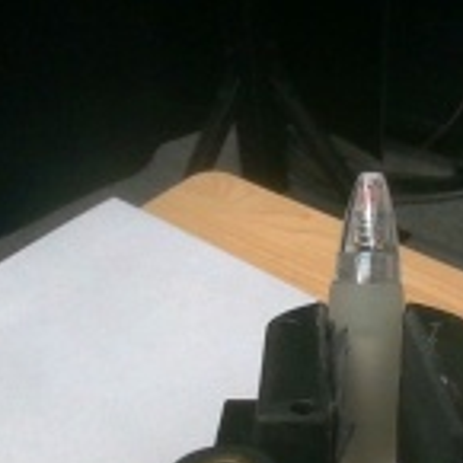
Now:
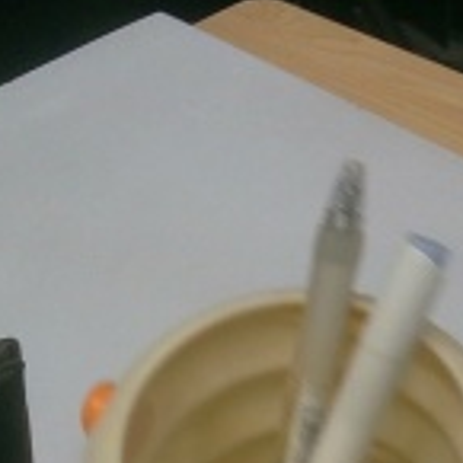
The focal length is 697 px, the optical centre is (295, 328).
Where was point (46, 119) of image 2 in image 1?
[7, 326]
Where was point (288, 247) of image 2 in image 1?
out of view
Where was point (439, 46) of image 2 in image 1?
[371, 159]
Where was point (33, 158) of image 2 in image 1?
out of view
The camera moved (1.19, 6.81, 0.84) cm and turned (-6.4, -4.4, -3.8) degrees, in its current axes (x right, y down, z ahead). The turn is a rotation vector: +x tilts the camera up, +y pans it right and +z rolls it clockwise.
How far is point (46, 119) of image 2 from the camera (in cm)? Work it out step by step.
Match in image 1: (7, 326)
Lens distortion: small
Corrected for the turn = (7, 326) rotated by (6.4, 4.4, 3.8) degrees = (69, 232)
Shift in y = 232 - 119 = 113 px
Pixels from centre = 232 - 328 = -96 px
Depth = (focal length * move down - pixels from centre * move ahead) / shift = (697 * 6.81 - (-96) * 0.84) / 113 = (4746.57 - (-80.64)) / 113 = 4827.21 / 113 = 42.7 cm
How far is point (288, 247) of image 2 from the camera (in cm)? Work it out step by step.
Match in image 1: out of view, so can't triangulate
Depth: about 33.5 cm
